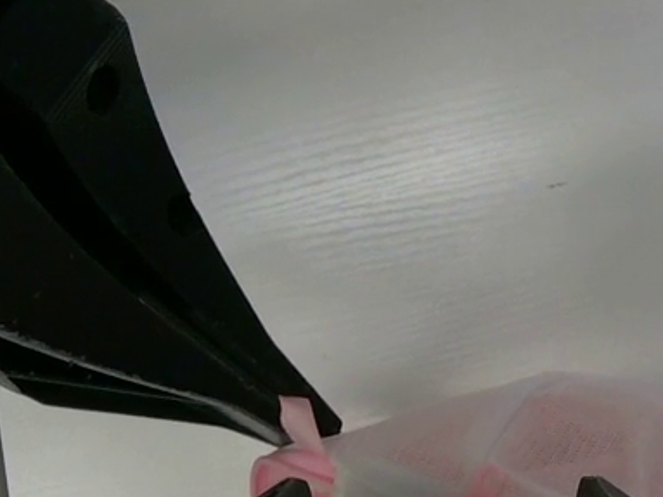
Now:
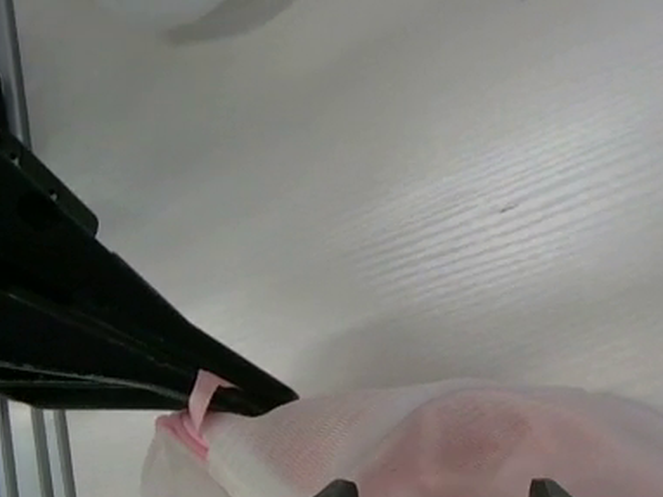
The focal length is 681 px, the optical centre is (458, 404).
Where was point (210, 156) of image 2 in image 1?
[206, 69]
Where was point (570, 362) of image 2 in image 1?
[610, 343]
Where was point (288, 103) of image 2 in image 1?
[312, 28]
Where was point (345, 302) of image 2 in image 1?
[370, 254]
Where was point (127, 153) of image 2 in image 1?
hidden
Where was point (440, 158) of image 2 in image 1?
[489, 122]
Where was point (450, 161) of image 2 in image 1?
[500, 128]
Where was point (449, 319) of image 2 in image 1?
[488, 287]
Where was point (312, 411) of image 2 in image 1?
moved
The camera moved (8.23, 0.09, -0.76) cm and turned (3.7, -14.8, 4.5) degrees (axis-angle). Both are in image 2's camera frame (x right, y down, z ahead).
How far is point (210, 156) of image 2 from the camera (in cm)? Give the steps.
Match in image 1: (206, 69)
Lens distortion: small
Corrected for the turn = (206, 69) rotated by (-3.7, 14.8, -4.5) degrees = (375, 153)
Disparity in x = 375 − 210 = 165 px
Pixels from centre = 375 − 458 = -83 px
Depth = (focal length × move right − pixels from centre × move ahead) ÷ disparity = (681 × 8.23 − (-83) × (-0.76)) ÷ 165 = (5604.63 − 63.08) ÷ 165 = 5541.55 ÷ 165 = 33.6 cm
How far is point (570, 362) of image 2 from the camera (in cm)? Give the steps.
Match in image 1: (610, 343)
Lens distortion: small
Corrected for the turn = (610, 343) rotated by (-3.7, 14.8, -4.5) degrees = (805, 363)
Disparity in x = 805 − 570 = 235 px
Pixels from centre = 805 − 458 = 347 px
Depth = (focal length × move right − pixels from centre × move ahead) ÷ disparity = (681 × 8.23 − 347 × (-0.76)) ÷ 235 = (5604.63 − (-263.72)) ÷ 235 = 5868.35 ÷ 235 = 25.0 cm
